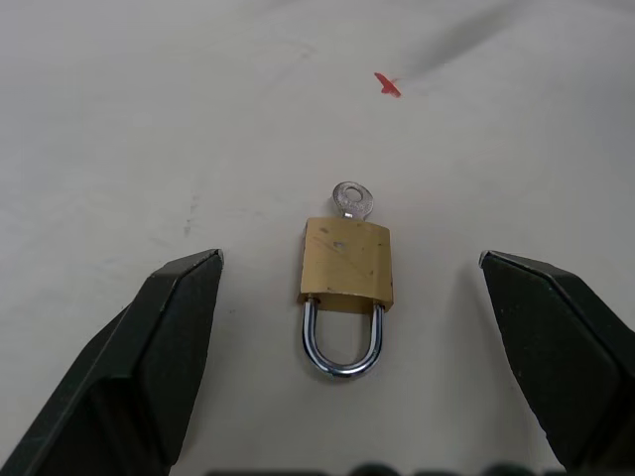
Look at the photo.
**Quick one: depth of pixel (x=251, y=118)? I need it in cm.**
13.3

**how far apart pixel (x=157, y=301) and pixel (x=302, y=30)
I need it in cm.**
14.3

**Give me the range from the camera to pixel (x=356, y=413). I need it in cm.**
8.7

